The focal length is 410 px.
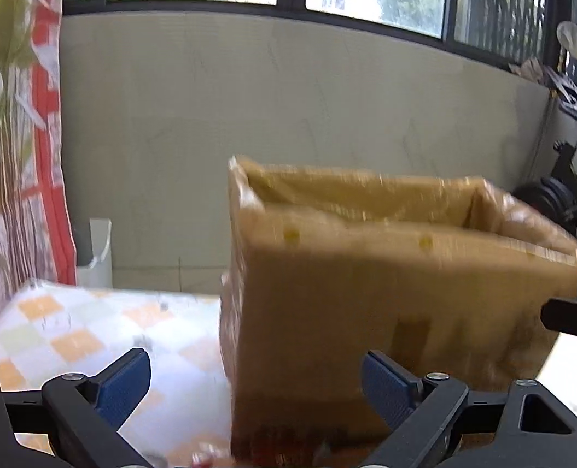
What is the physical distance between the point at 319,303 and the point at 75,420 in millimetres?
198

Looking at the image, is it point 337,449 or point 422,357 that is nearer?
point 422,357

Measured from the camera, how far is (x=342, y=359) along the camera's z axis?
279 millimetres

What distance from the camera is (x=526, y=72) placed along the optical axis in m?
1.67

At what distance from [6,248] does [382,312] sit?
550mm

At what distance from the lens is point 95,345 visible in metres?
0.43

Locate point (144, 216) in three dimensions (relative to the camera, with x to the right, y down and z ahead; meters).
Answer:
(-0.534, -0.069, 1.462)

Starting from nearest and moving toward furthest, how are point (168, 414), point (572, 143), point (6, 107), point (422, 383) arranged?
point (422, 383) < point (168, 414) < point (6, 107) < point (572, 143)

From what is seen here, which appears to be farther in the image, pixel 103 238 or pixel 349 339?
pixel 103 238

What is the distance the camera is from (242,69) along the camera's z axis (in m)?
1.36

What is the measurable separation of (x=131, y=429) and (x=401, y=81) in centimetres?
154.7

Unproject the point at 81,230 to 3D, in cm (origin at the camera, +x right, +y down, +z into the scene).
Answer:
(-61.1, -1.6, 110.9)

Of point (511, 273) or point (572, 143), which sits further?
point (572, 143)

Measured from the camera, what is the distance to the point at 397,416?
107 millimetres

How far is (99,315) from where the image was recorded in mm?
489

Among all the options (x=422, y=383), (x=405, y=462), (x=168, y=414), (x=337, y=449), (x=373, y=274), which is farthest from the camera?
(x=168, y=414)

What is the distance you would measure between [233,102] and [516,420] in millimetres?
1436

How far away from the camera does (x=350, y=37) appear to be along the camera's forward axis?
1.41 meters

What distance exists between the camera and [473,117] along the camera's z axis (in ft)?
5.42

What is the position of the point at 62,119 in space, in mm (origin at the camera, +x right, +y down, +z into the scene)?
(-779, -414, 1239)

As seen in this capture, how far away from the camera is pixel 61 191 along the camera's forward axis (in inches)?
28.54

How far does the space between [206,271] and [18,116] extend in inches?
45.65

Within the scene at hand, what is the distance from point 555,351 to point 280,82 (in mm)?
1226
